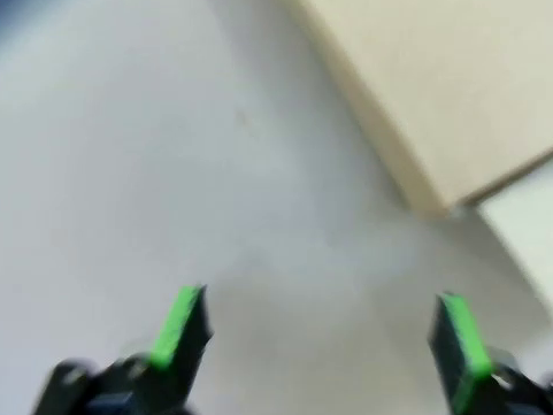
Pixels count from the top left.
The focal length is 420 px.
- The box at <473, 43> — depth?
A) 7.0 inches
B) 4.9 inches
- B
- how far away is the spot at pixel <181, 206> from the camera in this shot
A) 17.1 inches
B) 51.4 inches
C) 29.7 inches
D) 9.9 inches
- D
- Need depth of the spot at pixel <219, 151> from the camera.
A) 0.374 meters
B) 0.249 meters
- B
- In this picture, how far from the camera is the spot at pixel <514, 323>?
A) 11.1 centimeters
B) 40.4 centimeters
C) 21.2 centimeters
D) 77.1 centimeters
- C
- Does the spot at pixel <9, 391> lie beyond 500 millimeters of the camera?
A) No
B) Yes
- A
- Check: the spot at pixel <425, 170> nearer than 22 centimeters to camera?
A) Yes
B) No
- A
